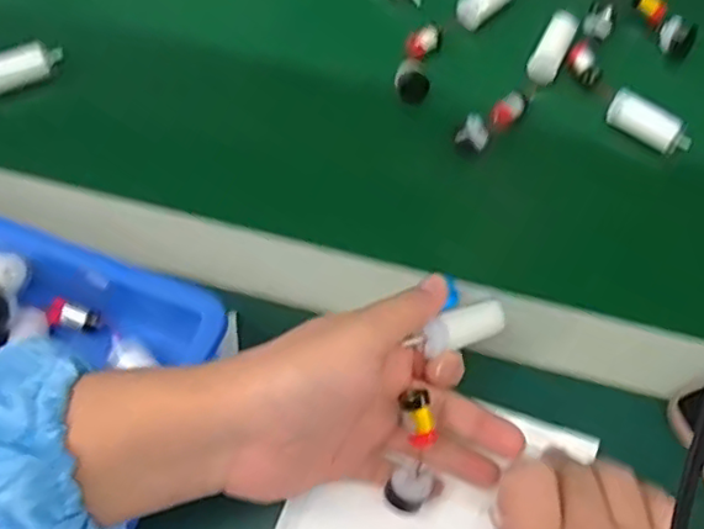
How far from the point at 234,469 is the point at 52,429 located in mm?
72

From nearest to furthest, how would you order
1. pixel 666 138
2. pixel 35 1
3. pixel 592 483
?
1. pixel 592 483
2. pixel 666 138
3. pixel 35 1

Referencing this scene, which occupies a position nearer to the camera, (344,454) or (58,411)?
(58,411)

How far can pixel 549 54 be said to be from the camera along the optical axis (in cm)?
51.7

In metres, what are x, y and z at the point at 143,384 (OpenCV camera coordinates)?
(-0.083, 0.048, 0.296)

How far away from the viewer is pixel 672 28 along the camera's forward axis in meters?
0.519

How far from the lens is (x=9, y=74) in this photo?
53.1 centimetres

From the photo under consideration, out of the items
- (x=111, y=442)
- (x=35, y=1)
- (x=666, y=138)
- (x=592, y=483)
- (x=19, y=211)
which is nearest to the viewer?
(x=111, y=442)

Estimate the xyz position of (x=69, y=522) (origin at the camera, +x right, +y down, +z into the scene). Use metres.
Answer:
(-0.107, 0.099, 0.280)

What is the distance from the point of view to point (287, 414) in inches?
11.58

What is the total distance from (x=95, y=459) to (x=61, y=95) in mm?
788

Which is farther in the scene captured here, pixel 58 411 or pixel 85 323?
pixel 85 323

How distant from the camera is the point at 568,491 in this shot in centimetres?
31.6

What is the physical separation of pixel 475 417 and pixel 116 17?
0.786 m

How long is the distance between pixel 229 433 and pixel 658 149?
1.181 feet

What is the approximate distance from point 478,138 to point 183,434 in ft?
0.976

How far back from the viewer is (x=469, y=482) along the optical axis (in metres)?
0.357

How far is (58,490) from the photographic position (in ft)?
0.898

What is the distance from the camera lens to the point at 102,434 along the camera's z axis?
0.924 feet

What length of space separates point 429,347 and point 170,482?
0.130 m

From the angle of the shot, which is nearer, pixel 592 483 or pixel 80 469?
pixel 80 469

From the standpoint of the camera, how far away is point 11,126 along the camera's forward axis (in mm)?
939

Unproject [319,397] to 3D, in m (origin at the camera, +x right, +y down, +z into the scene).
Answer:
(-0.013, 0.055, 0.298)
